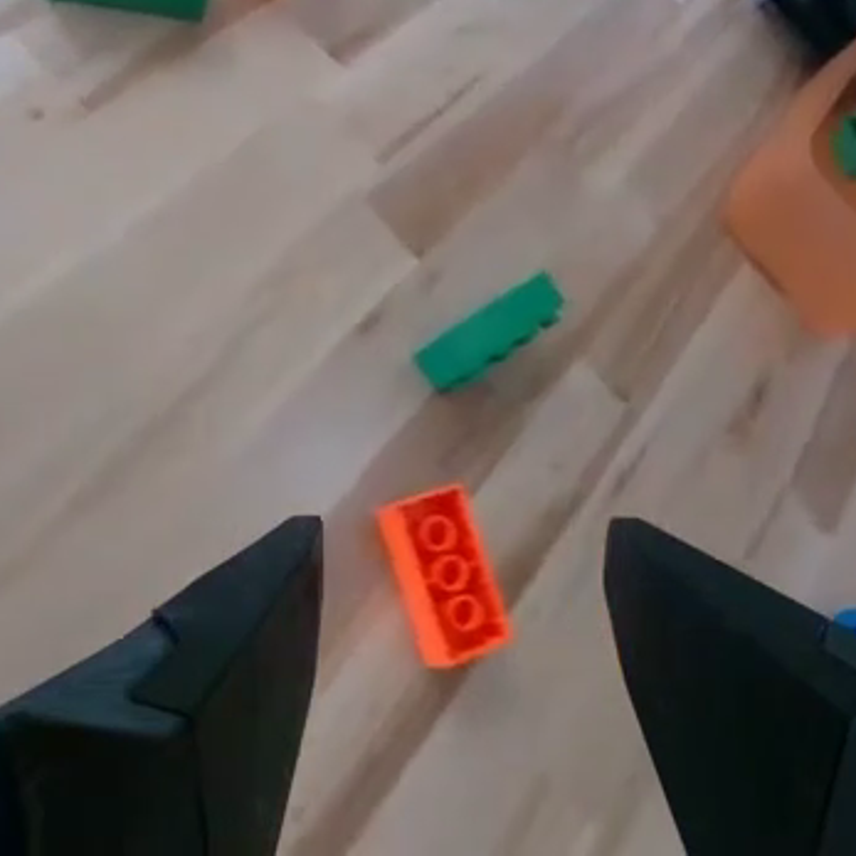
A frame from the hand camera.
Input: Do you know how wide the red block is in cm?
Output: Roughly 3.9 centimeters.
Input: length the red block please
Answer in cm.
Output: Roughly 6.8 centimeters.
Input: Where along the depth axis is the red block, counting from the camera in cm?
Output: Roughly 32.0 centimeters.
